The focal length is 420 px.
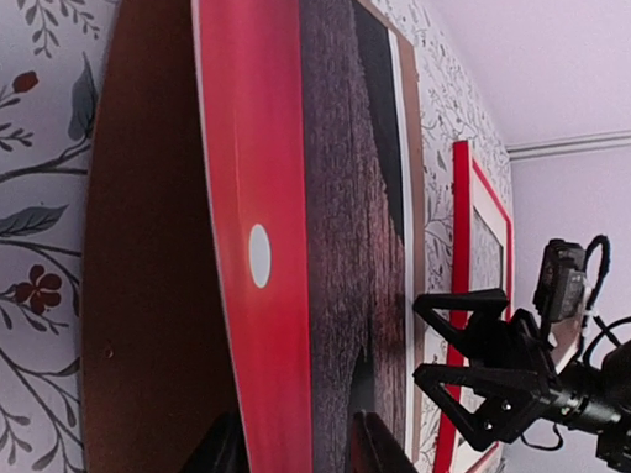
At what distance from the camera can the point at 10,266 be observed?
0.10 metres

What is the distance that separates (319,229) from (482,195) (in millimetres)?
426

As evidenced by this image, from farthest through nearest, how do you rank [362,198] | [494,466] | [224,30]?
[494,466] > [362,198] > [224,30]

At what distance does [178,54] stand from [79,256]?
91 millimetres

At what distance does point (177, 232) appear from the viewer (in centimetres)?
15.5

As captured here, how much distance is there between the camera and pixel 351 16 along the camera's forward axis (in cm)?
28.9

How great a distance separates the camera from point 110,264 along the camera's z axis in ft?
0.43

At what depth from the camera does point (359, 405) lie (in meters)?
0.27

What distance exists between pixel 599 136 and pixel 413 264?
0.79 metres

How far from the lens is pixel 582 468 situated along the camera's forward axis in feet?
2.35

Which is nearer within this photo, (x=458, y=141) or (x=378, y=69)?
(x=378, y=69)

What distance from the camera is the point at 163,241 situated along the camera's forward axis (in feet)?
0.49

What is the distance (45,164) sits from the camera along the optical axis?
115 millimetres

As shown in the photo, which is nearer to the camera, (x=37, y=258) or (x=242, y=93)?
(x=37, y=258)

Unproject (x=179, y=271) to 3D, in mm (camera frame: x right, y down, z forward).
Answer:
(-52, 14, 156)

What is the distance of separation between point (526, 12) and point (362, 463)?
2.008 feet

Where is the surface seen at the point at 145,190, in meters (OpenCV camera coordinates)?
(-0.062, -0.016, 0.144)

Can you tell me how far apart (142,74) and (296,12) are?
0.13 m

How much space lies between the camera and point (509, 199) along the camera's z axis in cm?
85.6

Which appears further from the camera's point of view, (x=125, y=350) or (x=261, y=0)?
(x=261, y=0)

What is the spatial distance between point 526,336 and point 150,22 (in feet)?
1.04

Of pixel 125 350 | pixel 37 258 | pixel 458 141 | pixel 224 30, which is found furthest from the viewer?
pixel 458 141

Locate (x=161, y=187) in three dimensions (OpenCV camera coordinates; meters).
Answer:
(-0.058, -0.018, 0.150)
